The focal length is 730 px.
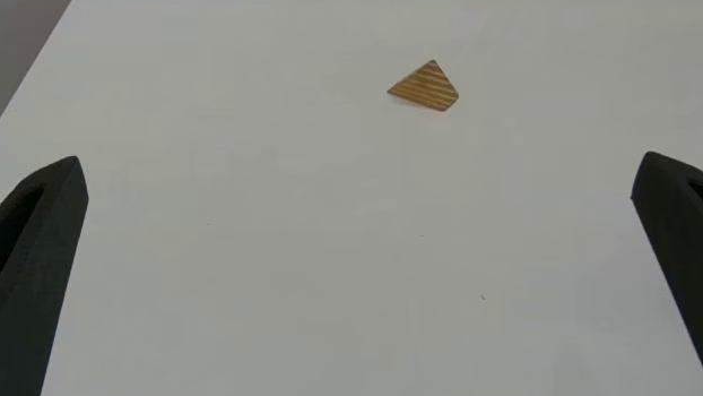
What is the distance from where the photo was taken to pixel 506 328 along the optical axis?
37.4 cm

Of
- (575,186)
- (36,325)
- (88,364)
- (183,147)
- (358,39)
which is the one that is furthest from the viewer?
(358,39)

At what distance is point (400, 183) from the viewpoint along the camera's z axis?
1.524 ft

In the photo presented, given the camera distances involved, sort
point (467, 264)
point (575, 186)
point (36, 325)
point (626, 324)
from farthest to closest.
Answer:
point (575, 186)
point (467, 264)
point (626, 324)
point (36, 325)

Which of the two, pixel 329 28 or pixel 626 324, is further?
pixel 329 28

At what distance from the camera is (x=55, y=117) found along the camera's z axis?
520mm

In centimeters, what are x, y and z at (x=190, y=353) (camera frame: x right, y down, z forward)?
(-8.1, 7.8, 36.0)

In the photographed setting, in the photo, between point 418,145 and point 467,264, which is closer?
point 467,264

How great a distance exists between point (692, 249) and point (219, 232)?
343 mm

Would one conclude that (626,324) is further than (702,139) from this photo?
No

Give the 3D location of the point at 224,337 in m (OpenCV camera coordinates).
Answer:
(-0.065, 0.071, 0.368)

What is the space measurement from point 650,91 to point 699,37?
0.352 feet

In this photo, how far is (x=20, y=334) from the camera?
0.280ft

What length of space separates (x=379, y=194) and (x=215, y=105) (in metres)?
0.16

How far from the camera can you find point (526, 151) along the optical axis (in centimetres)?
49.1

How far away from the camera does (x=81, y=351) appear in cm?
36.0

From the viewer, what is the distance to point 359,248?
0.42m

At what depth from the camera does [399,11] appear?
65.1 cm

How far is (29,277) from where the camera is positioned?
89 mm

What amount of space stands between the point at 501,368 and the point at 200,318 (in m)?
0.15

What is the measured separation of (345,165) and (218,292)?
0.13m

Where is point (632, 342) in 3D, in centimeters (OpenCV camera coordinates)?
(13.9, 7.2, 36.9)

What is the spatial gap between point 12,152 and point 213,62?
0.563 feet
